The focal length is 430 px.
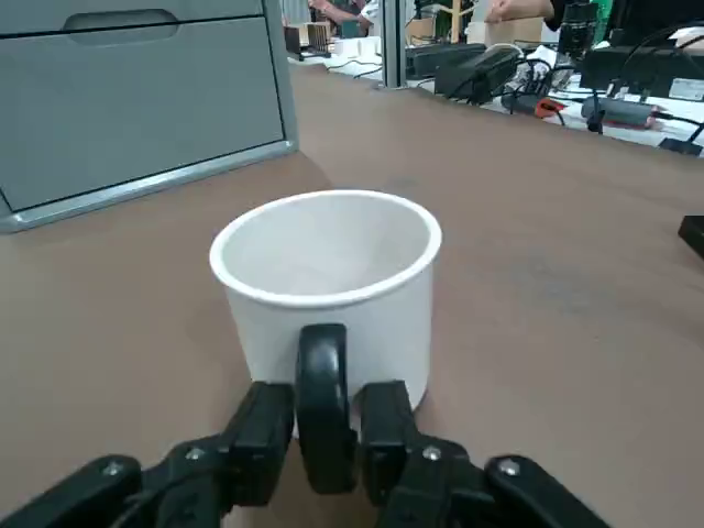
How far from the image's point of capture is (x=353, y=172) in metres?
0.50

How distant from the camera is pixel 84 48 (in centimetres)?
40.3

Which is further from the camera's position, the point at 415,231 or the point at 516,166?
the point at 516,166

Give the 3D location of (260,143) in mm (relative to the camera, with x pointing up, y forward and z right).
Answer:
(163, 552, -124)

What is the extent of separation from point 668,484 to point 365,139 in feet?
1.75

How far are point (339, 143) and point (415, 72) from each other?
1.890 ft

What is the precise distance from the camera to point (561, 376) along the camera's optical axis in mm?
214

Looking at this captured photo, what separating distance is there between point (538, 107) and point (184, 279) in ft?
1.96

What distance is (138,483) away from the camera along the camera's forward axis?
0.332ft

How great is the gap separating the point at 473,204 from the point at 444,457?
0.32m

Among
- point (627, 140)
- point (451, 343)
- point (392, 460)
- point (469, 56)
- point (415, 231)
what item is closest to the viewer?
point (392, 460)

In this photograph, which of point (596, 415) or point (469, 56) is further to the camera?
point (469, 56)

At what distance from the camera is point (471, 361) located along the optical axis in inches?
8.97

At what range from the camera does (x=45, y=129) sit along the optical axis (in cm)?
40.7

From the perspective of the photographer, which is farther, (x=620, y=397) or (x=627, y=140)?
(x=627, y=140)

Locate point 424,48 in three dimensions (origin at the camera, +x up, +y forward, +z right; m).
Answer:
(0.575, 1.107, 0.179)

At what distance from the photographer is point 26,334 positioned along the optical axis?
0.28 m

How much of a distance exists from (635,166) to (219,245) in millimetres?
464

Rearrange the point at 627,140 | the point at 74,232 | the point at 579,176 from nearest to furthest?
the point at 74,232, the point at 579,176, the point at 627,140

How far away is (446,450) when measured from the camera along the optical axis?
0.11 meters

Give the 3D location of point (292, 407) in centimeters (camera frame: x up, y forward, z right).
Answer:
(-4.6, 14.1, -2.1)

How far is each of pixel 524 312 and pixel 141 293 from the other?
263 millimetres

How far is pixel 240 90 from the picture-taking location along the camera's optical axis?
51.1 centimetres
